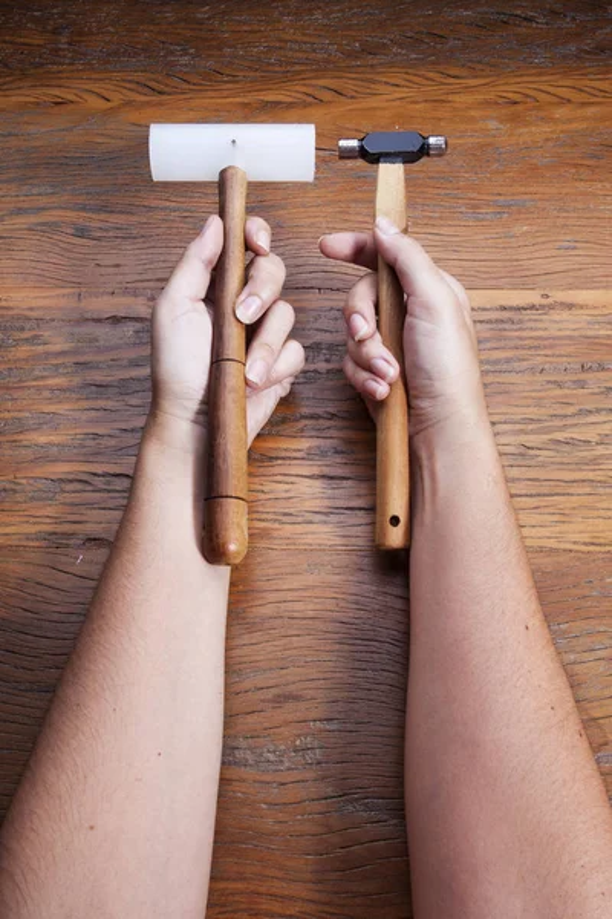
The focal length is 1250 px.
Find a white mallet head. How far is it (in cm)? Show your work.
Location: (231, 150)
Edges: (149, 150), (314, 152)
Apparent size = sqrt((314 - 149)^2 + (152 - 150)^2) = 165 px
Real size ≈ 9.8 cm
Distance from the camera = focal length * real size / apparent size = 1250 * 9.8 / 165 = 74.2 cm
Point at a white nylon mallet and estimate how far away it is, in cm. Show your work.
Location: (228, 333)
Edges: (225, 562), (231, 124)
Apparent size = sqrt((231 - 225)^2 + (562 - 124)^2) = 438 px
Real size ≈ 25.1 cm
Distance from the camera = focal length * real size / apparent size = 1250 * 25.1 / 438 = 71.6 cm
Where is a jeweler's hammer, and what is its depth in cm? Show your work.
Location: (393, 323)
Edges: (390, 130), (393, 547)
Apparent size = sqrt((393 - 390)^2 + (547 - 130)^2) = 417 px
Real size ≈ 23.9 cm
Distance from the camera = focal length * real size / apparent size = 1250 * 23.9 / 417 = 71.6 cm
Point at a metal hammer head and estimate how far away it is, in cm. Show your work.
Location: (392, 146)
Edges: (338, 149), (445, 144)
Apparent size = sqrt((445 - 338)^2 + (149 - 144)^2) = 107 px
Real size ≈ 6.3 cm
Distance from the camera = focal length * real size / apparent size = 1250 * 6.3 / 107 = 73.6 cm
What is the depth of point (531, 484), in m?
0.74
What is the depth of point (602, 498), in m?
0.74
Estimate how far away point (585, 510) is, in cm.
73.6
